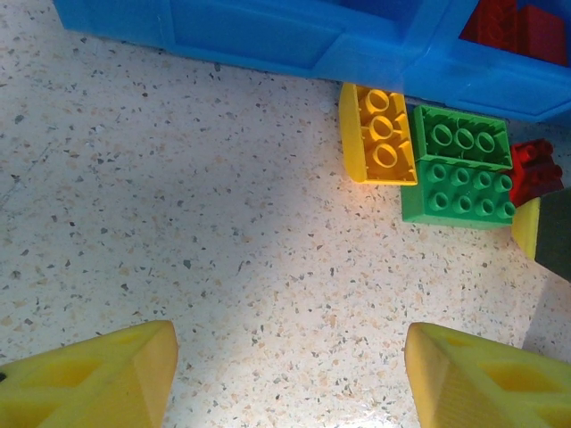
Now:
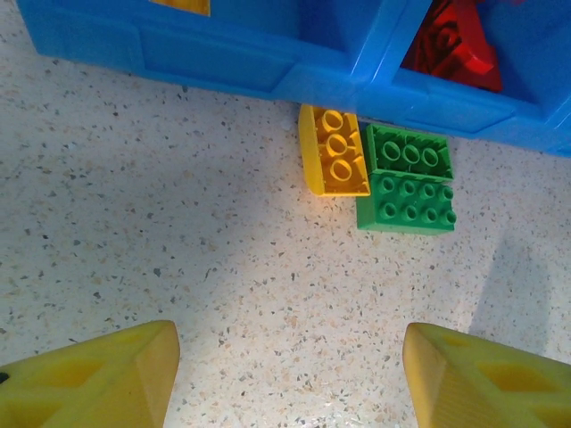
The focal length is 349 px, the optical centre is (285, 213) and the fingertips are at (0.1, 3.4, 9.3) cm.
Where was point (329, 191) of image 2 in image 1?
[372, 178]
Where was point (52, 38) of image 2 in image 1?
[78, 10]
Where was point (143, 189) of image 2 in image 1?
[172, 175]
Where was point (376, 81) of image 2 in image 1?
[430, 54]
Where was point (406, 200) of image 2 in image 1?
[458, 189]
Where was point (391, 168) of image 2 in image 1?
[442, 154]
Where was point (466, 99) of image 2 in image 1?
[532, 75]
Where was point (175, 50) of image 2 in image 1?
[208, 21]
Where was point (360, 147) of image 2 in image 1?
[408, 131]
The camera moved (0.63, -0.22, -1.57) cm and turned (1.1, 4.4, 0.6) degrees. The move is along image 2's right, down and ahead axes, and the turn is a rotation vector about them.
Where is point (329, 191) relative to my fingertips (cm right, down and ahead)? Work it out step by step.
In image 1: (372, 178)
Lens distortion: small
Without the rotation = (372, 178) rotated by (-1.1, -4.4, -0.6) degrees = (344, 185)
Parallax in x = 344 - 329 = 15 px
Pixels from centre = 344 - 285 = 59 px
Depth = (focal length * move right - pixels from centre * move ahead) / parallax = (349 * 0.63 - 59 * (-1.57)) / 15 = (219.87 - (-92.63)) / 15 = 312.5 / 15 = 20.8 cm
Right of the camera = (x - centre x) * depth / focal length = (329 - 285) * 20.8 / 349 = 2.6 cm
Down from the camera = (y - centre y) * depth / focal length = (191 - 213) * 20.8 / 349 = -1.3 cm
From the fingertips = (right, down, depth) - fingertips = (2.6, -1.3, 20.8) - (0.1, 3.4, 9.3) = (2.5, -4.7, 11.5) cm
Is that point where the fingertips would close? no
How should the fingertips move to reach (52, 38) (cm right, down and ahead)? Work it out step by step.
In image 1: (78, 10)
Lens distortion: small
Without the rotation = (78, 10) rotated by (-1.1, -4.4, -0.6) degrees = (40, 11)
Parallax in y = 11 - 38 = -27 px
Pixels from centre = 11 - 213 = -202 px
Depth = (focal length * move down - pixels from centre * move ahead) / parallax = (349 * (-0.22) - (-202) * (-1.57)) / (-27) = (-76.78 - 317.14) / (-27) = -393.92 / (-27) = 14.6 cm
Right of the camera ~ -9.9 cm
Down from the camera ~ -7.4 cm
From the fingertips = (right, down, depth) - fingertips = (-9.9, -7.4, 14.6) - (0.1, 3.4, 9.3) = (-10.0, -10.8, 5.3) cm
Is that point where the fingertips would close? no
